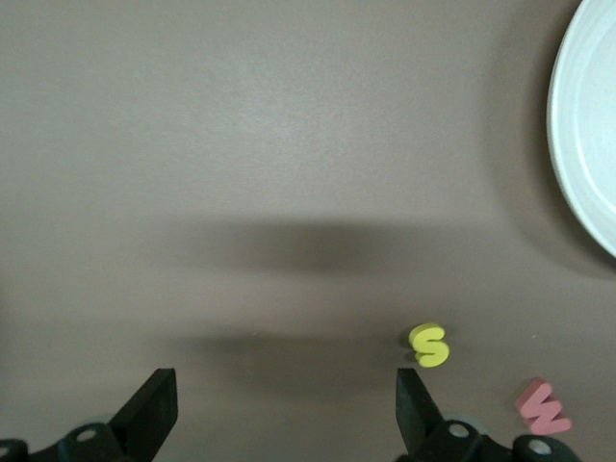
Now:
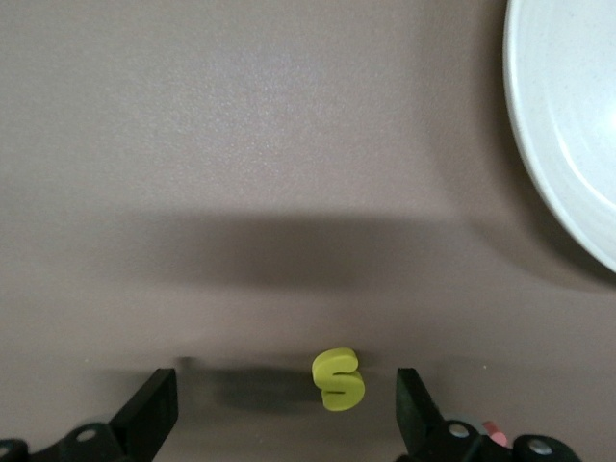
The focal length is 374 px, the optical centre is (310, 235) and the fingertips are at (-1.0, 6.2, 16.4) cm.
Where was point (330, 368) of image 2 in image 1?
[425, 336]
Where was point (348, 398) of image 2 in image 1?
[437, 358]
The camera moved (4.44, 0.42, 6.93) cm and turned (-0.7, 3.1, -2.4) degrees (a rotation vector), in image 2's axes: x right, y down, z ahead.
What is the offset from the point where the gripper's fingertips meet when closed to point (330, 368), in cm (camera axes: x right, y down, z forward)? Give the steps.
In image 1: (425, 336)
Lens distortion: small
Without the rotation = (425, 336) rotated by (0.7, -3.1, 2.4) degrees = (399, 334)
Disparity in x = 399 - 330 = 69 px
Pixels from centre = 399 - 310 = 89 px
Depth = (focal length * move right - pixels from centre * move ahead) / disparity = (374 * 4.44 - 89 * 6.93) / 69 = (1660.56 - 616.77) / 69 = 1043.79 / 69 = 15.1 cm
Right of the camera = (x - centre x) * depth / focal length = (330 - 310) * 15.1 / 374 = 0.8 cm
Down from the camera = (y - centre y) * depth / focal length = (368 - 235) * 15.1 / 374 = 5.4 cm
Offset = (right, down, depth) - fingertips = (0.8, 5.4, 15.1) - (-1.0, 6.2, 16.4) = (1.8, -0.8, -1.3) cm
Between the fingers? yes
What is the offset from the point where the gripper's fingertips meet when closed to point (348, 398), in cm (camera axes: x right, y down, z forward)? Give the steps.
In image 1: (437, 358)
Lens distortion: small
Without the rotation = (437, 358) rotated by (0.7, -3.1, 2.4) degrees = (409, 356)
Disparity in x = 409 - 348 = 61 px
Pixels from centre = 409 - 310 = 99 px
Depth = (focal length * move right - pixels from centre * move ahead) / disparity = (374 * 4.44 - 99 * 6.93) / 61 = (1660.56 - 686.07) / 61 = 974.49 / 61 = 16.0 cm
Right of the camera = (x - centre x) * depth / focal length = (348 - 310) * 16.0 / 374 = 1.6 cm
Down from the camera = (y - centre y) * depth / focal length = (398 - 235) * 16.0 / 374 = 7.0 cm
Offset = (right, down, depth) - fingertips = (1.6, 7.0, 16.0) - (-1.0, 6.2, 16.4) = (2.6, 0.8, -0.4) cm
Between the fingers? maybe
